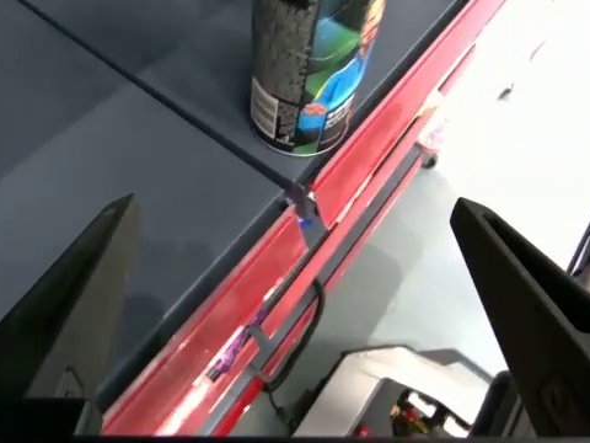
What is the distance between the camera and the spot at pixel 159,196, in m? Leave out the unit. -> 0.237
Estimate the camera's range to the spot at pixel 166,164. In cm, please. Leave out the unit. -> 24.8
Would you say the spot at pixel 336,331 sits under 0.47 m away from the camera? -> No.
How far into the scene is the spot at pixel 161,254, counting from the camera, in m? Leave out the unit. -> 0.220
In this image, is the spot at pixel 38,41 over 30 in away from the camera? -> No.
